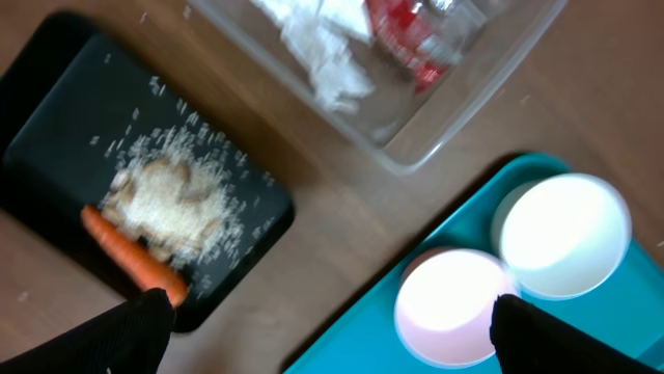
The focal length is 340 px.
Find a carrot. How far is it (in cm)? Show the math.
Location: (148, 271)
Edge pixels: (82, 219), (183, 300)
Size in the image = √((183 − 82)² + (300 − 219)²) = 129 px
Physical size ≈ 12.7 cm
Distance from the camera = focal length × physical size / size in the image = 340 × 12.7 / 129 = 33.5 cm
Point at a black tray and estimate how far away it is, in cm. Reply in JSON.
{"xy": [75, 83], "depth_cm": 31.7}
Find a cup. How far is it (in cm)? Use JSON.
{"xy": [561, 224], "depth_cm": 33.9}
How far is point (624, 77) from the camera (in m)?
0.336
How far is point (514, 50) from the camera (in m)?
0.238
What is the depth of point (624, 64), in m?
0.334
